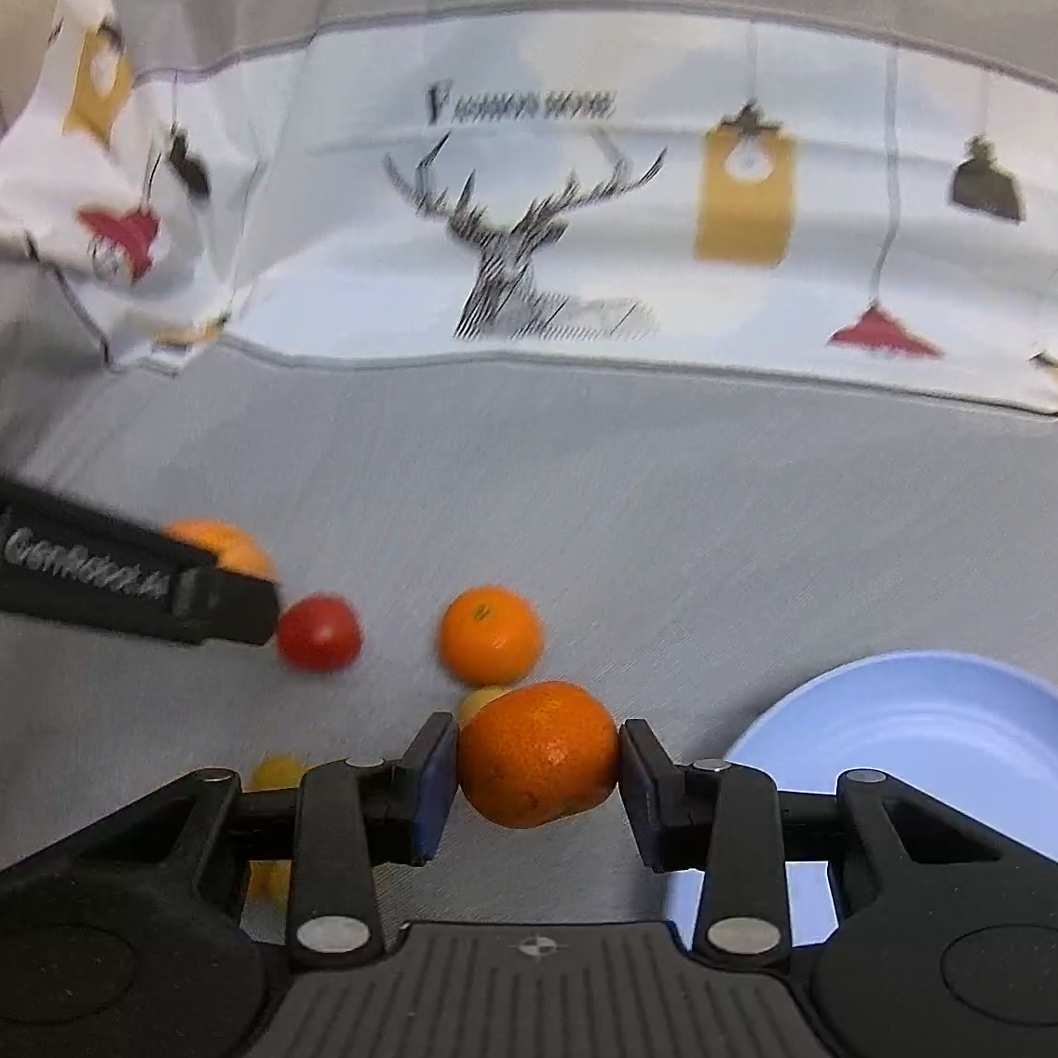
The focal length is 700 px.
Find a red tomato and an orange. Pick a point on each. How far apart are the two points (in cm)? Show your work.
Red tomato: pixel (316, 628), depth ≈ 25.4 cm
Orange: pixel (538, 758), depth ≈ 12.4 cm
Gap across the image ≈ 8.5 cm
Depth gap = 25.4 - 12.4 = 13.0 cm
Distance = √(gap across the image² + depth gap²) = √(8.5² + 13.0²) = 15.5 cm
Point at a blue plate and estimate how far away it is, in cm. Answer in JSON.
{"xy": [978, 733], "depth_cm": 22.3}
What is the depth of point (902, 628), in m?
0.267
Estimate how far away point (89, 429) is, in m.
0.361
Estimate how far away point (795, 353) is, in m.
0.389
